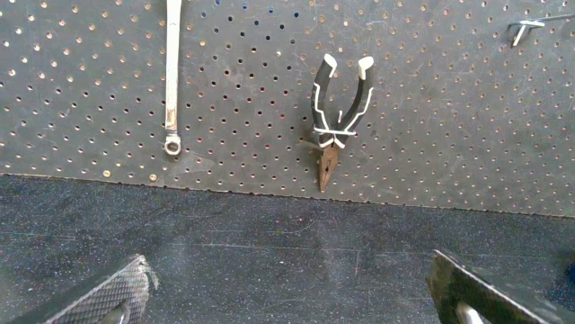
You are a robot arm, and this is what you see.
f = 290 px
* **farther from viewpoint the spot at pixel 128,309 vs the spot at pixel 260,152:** spot at pixel 260,152
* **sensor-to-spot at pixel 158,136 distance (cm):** 33.6
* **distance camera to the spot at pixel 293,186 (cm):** 37.9
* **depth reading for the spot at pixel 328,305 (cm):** 26.2
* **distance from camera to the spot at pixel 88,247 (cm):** 27.4
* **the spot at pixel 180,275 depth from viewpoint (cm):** 26.4
